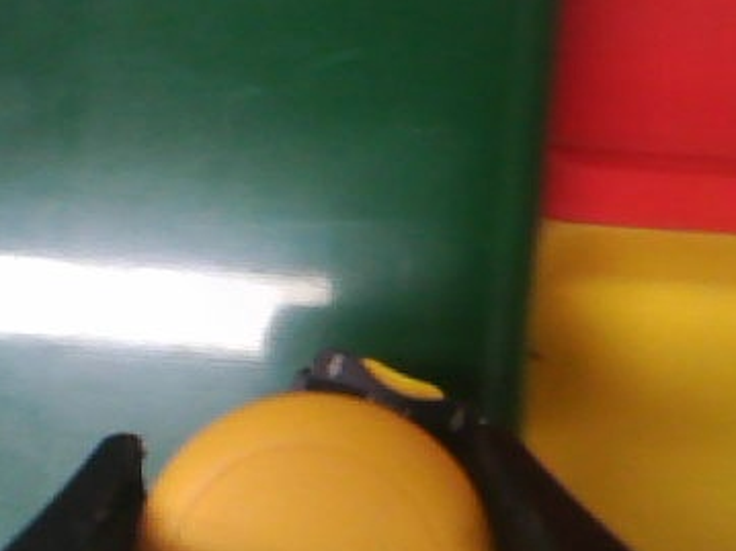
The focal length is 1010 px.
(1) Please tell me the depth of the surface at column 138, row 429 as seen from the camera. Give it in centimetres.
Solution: approximately 20.0 centimetres
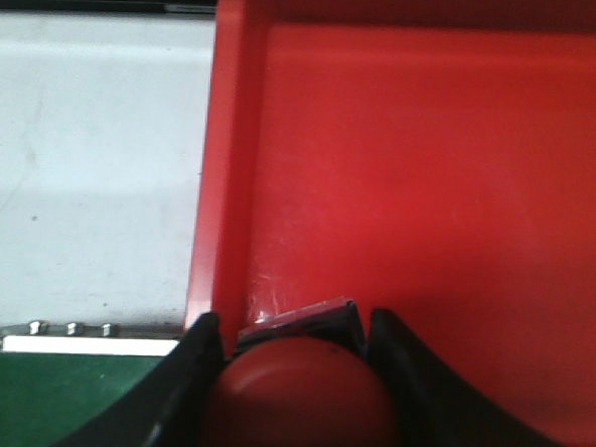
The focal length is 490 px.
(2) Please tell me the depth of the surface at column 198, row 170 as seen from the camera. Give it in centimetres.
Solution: approximately 27.0 centimetres
